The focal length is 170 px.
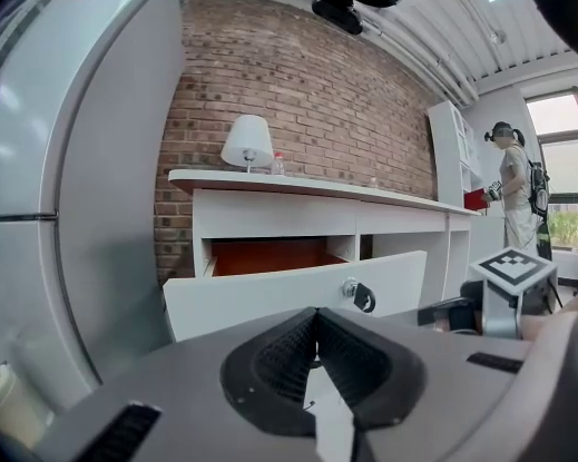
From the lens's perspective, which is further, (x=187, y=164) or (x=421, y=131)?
(x=421, y=131)

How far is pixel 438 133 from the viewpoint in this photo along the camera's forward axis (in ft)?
3.639

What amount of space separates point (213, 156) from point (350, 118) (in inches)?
34.48

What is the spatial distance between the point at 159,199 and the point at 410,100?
2.146m

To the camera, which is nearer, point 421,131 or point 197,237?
point 197,237

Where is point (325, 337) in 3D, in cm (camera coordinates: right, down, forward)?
(2.2, 6.8, 9.4)

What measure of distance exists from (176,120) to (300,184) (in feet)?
2.772

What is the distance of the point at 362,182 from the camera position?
0.991 metres

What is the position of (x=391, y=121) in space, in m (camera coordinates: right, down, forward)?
(0.804, -0.888, 1.057)

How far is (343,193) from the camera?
277 millimetres

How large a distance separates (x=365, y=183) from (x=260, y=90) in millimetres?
844

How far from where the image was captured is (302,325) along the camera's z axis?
3.61 inches

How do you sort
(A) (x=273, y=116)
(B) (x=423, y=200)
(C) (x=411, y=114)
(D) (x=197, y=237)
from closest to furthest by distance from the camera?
(D) (x=197, y=237)
(B) (x=423, y=200)
(A) (x=273, y=116)
(C) (x=411, y=114)

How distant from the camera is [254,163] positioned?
69.2 cm

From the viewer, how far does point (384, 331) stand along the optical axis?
0.068 metres

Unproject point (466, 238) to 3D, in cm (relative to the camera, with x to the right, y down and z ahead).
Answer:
(91.5, 4.7, 60.2)

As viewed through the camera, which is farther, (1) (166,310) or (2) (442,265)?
(1) (166,310)

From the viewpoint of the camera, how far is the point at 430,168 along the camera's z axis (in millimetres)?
1248

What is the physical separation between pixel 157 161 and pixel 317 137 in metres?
0.825

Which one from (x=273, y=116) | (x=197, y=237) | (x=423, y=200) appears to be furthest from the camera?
(x=273, y=116)

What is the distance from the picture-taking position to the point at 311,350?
98mm

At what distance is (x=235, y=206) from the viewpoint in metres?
0.269

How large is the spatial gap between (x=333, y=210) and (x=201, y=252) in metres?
0.250
